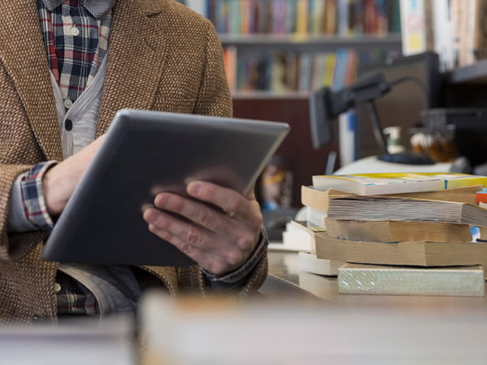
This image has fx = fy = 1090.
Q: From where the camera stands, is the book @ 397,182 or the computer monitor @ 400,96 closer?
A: The book, by the look of it.
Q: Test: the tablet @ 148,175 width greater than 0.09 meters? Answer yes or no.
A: Yes
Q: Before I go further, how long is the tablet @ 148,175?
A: Somewhere around 0.28 meters.
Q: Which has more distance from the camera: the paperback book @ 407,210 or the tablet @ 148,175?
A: The paperback book, it's more distant.
